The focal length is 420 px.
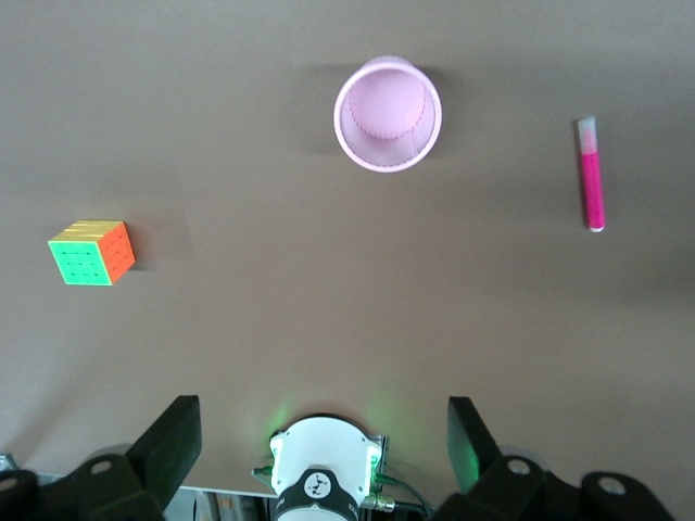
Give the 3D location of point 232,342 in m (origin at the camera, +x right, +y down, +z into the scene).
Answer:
(-0.173, 0.114, 0.619)

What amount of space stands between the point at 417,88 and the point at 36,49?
39.4 cm

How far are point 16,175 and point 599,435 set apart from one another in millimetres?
901

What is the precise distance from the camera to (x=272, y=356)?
62.7cm

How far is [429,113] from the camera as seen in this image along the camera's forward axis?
39.1cm

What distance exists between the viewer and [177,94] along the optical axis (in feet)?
1.461

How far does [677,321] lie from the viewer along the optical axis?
54.6 cm

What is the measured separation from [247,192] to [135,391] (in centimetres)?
42.1

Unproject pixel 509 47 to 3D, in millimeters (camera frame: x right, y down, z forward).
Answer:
(153, -209, 400)

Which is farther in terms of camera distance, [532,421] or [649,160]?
[532,421]

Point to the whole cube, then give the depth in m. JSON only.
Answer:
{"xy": [92, 251], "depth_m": 0.485}

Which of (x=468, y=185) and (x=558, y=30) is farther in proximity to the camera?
(x=468, y=185)

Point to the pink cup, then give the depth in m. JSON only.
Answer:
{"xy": [389, 114], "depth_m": 0.438}

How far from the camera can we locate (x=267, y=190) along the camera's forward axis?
49.3 cm

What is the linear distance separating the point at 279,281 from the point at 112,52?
31.2cm

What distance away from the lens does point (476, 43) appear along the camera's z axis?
1.317 feet

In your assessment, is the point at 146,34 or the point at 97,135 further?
the point at 97,135

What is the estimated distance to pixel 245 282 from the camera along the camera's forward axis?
562mm

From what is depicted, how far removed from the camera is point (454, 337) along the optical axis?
0.584 metres
